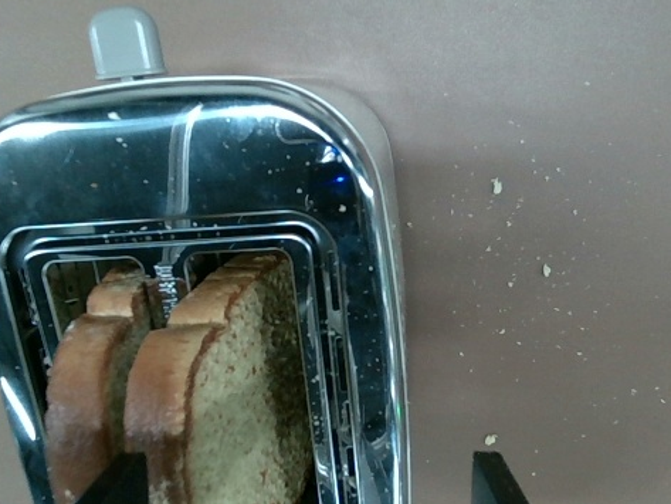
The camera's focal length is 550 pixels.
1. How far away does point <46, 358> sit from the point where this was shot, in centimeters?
20.1 centimeters.
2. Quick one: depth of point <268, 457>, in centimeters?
20.0 centimeters.
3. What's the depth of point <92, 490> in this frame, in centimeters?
12.8 centimeters.
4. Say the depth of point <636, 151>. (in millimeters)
331 millimeters.
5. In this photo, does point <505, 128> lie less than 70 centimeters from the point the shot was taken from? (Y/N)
Y.
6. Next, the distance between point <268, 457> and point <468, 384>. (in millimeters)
219 millimeters.
